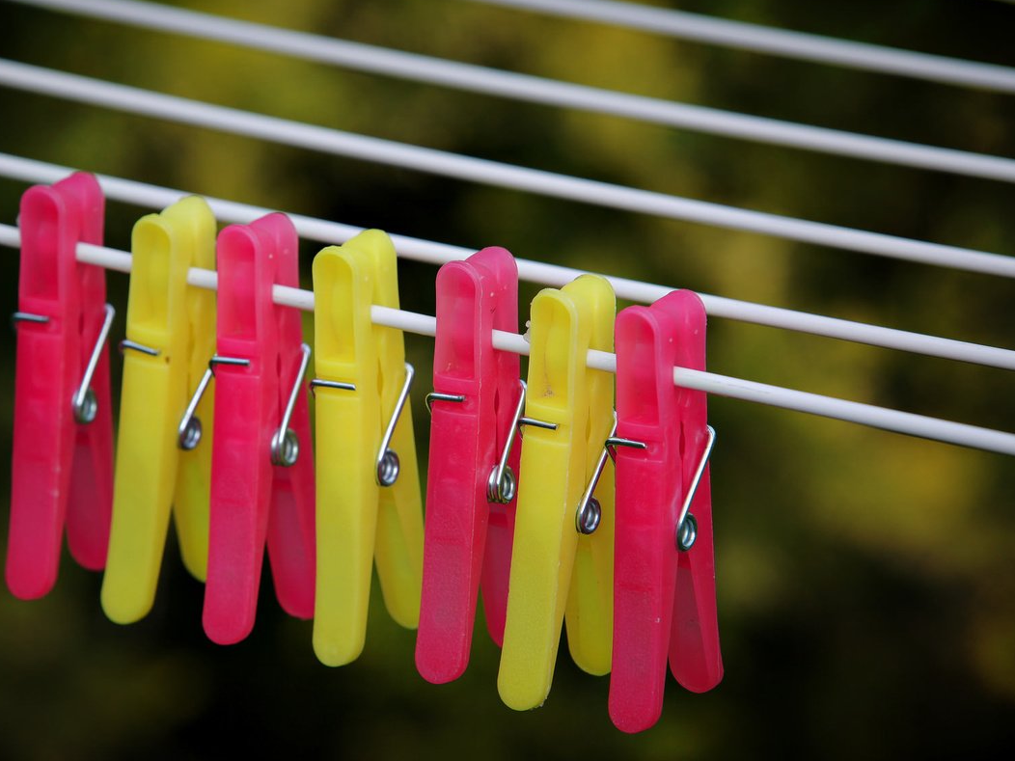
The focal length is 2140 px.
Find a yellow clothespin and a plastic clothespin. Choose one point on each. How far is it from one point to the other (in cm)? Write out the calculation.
Yellow clothespin: at (361, 450), depth ≈ 36.7 cm
Plastic clothespin: at (664, 511), depth ≈ 35.1 cm
Gap in the image plane ≈ 5.1 cm
Depth gap = 36.7 - 35.1 = 1.6 cm
Total distance = √(gap in the image plane² + depth gap²) = √(5.1² + 1.6²) = 5.3 cm
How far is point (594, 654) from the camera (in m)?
0.380
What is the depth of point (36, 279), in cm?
38.6
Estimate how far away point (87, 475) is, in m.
0.407
